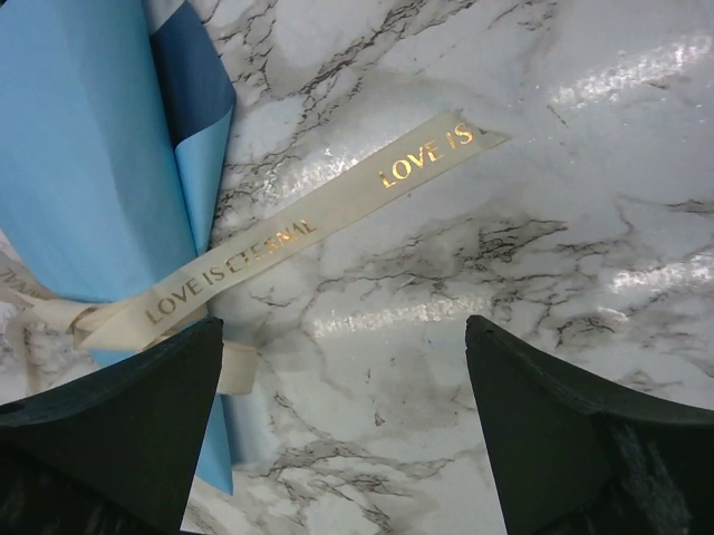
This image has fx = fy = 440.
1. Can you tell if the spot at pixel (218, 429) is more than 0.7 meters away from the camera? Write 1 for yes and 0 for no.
0
